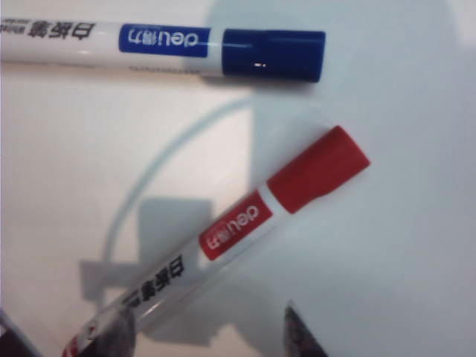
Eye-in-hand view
Given the wrist camera frame, should the end effector be moved up or down to point directly at the blue-capped white marker seen at (205, 51)?
Options: down | up
up
Q: in the gripper frame, how should the end effector translate to align with the red marker seen at (335, 158)?
Options: 3.8 cm left; 3.1 cm down | 3.8 cm left; 3.1 cm up | 3.8 cm right; 3.1 cm down | 3.8 cm right; 3.1 cm up
3.8 cm right; 3.1 cm up
left/right distance from the fingertips to the blue-capped white marker seen at (205, 51)
Use cm.
0.4 cm left
